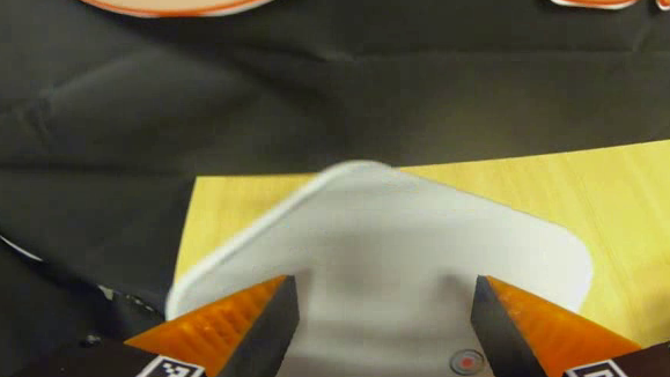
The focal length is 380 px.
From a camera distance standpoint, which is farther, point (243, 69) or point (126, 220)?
point (126, 220)

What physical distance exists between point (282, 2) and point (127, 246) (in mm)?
658

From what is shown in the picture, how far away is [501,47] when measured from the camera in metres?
0.326

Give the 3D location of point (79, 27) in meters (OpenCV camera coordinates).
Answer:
(-0.266, -0.165, 0.274)

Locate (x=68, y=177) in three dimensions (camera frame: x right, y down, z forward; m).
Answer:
(-0.428, 0.001, 0.484)

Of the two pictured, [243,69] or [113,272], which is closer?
[243,69]

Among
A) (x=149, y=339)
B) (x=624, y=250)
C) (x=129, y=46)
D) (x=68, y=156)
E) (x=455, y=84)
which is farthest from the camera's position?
(x=624, y=250)

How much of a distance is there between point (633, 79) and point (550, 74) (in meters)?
0.156

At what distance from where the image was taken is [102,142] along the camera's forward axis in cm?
43.1

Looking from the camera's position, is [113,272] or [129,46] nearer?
[129,46]

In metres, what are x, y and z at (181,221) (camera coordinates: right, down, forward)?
(-0.304, 0.082, 0.691)

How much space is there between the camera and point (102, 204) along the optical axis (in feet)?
1.867

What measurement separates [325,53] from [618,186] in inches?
24.77

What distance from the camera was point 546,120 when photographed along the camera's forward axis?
475mm

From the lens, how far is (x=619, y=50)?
317 mm

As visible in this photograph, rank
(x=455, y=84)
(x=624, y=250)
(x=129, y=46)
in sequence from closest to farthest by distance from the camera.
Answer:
(x=129, y=46) → (x=455, y=84) → (x=624, y=250)

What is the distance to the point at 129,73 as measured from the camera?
0.340m

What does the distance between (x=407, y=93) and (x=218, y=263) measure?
283 millimetres

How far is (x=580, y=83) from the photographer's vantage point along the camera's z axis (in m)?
0.384

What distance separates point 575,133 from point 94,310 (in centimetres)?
105.8

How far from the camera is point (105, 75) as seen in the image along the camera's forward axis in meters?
0.336

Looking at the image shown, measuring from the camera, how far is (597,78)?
37.0 cm

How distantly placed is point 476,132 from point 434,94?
13.5 cm
